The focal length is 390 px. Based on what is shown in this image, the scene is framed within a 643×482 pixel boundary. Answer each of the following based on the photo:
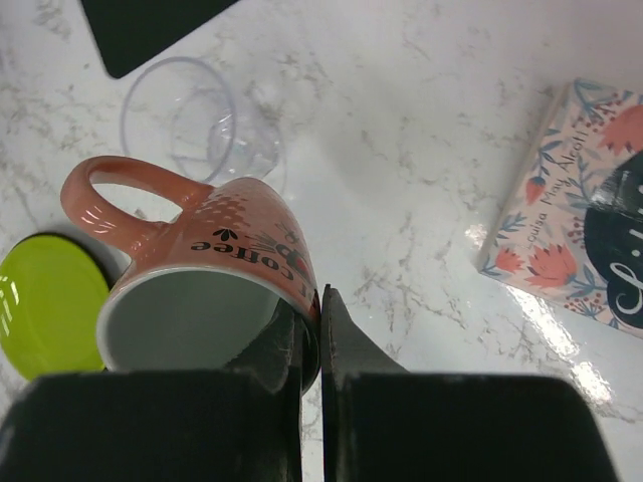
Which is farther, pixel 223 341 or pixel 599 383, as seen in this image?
pixel 599 383

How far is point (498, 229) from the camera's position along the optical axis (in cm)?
25.3

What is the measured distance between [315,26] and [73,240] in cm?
30.2

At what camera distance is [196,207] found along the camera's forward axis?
13.9 cm

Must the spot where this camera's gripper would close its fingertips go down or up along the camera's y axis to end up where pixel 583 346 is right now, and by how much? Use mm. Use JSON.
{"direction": "down", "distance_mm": 51}

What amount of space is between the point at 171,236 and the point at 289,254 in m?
0.037

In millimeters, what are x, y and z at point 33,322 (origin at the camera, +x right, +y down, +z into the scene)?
(-289, 82, 392)

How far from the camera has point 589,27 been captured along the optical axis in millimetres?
249

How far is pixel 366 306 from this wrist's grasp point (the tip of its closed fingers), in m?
0.164

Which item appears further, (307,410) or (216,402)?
(307,410)

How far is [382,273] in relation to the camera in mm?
300

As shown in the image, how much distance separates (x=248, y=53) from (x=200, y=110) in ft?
0.206

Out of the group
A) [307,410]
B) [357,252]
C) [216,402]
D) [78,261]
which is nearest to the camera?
[216,402]

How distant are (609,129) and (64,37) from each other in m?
0.455

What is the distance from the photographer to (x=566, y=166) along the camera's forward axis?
23.4 cm

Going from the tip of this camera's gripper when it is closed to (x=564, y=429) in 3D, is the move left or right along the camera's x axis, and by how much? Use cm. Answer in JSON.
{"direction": "right", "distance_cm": 2.2}

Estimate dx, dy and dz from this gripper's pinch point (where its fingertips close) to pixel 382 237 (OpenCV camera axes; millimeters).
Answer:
(49, -24, 149)

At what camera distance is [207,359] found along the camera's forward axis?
0.484 ft

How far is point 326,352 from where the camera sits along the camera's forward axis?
8.7 cm

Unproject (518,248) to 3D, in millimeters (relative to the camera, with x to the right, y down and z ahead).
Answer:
(127, 4, 249)

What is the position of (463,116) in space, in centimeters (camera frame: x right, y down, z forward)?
(10.1, -8.8, 27.5)

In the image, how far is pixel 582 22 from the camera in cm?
25.0

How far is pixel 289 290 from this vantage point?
113 millimetres

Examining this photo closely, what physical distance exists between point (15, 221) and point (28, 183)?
1.76 inches

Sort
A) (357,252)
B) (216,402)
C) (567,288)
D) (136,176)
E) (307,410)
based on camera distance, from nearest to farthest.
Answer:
(216,402) < (307,410) < (136,176) < (567,288) < (357,252)

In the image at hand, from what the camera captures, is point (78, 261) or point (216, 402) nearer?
point (216, 402)

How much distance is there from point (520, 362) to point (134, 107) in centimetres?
38.2
